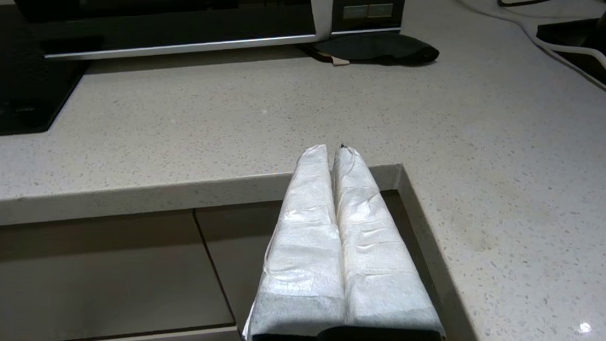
- 3D distance between the spot at pixel <367, 64> and the spot at pixel <291, 114>: 14.9 centimetres
- depth order the spot at pixel <565, 47> vs the spot at pixel <263, 179> - farther: the spot at pixel <565, 47>
- the spot at pixel <291, 114> distance to camera: 39.3 centimetres
- farther of the spot at pixel <417, 208> and the spot at pixel <342, 100>: the spot at pixel <342, 100>
